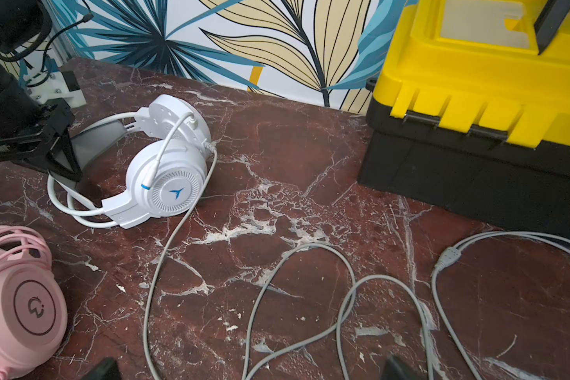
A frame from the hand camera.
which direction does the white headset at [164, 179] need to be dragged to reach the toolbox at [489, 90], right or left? right
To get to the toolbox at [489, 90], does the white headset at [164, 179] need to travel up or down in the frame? up
